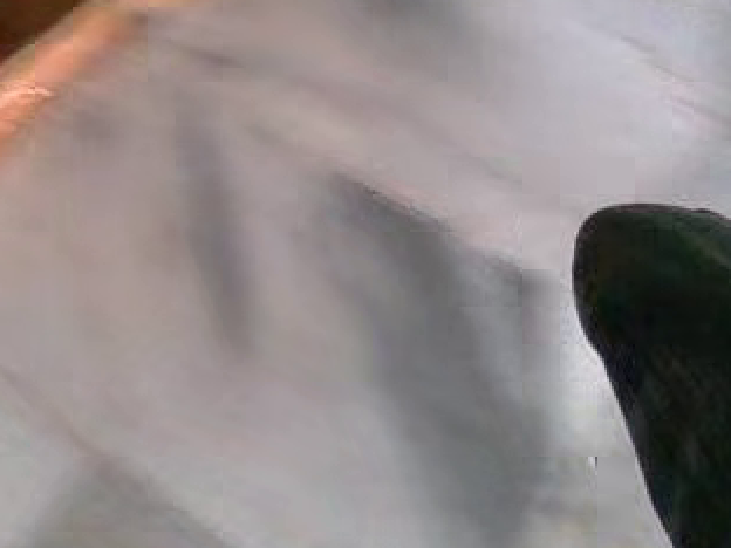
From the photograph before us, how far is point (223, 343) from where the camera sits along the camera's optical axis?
0.792 metres

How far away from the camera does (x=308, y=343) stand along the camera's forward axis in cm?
79.2

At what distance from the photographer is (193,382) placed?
2.551ft

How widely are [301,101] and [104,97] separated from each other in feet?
0.619

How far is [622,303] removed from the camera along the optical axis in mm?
98

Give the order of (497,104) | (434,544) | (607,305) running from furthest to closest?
(497,104) > (434,544) > (607,305)

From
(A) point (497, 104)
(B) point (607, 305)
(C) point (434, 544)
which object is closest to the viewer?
(B) point (607, 305)

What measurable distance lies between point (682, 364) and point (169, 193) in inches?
31.04

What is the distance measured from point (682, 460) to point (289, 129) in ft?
2.618

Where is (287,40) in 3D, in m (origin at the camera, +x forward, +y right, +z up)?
(0.894, -0.076, 0.225)

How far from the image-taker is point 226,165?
85.3cm

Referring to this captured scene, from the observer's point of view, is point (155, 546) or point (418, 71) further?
point (418, 71)

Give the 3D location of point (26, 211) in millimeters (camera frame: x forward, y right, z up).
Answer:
(833, -311, 56)

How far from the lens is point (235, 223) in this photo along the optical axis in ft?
2.737

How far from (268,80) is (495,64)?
0.697 ft

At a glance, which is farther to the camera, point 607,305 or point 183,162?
point 183,162

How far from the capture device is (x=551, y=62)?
893 millimetres

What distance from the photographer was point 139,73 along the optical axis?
0.876 metres

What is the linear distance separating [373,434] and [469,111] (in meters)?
0.312

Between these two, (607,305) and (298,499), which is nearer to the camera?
(607,305)

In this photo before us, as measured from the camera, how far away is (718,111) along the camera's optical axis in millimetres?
886

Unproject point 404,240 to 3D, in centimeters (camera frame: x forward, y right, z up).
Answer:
(83.2, 3.1, 3.0)

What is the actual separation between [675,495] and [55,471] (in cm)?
72.9
